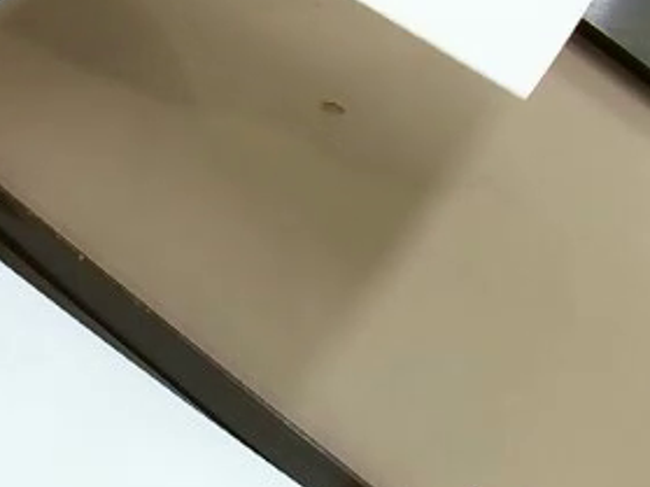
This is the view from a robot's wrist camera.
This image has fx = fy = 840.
the spot at (122, 411) depth (cm): 45
the spot at (5, 257) depth (from camera) (cm): 47
distance between the spot at (262, 17) and the spot at (194, 334) (cm): 26
the spot at (399, 413) → the spot at (112, 143) length (cm): 25
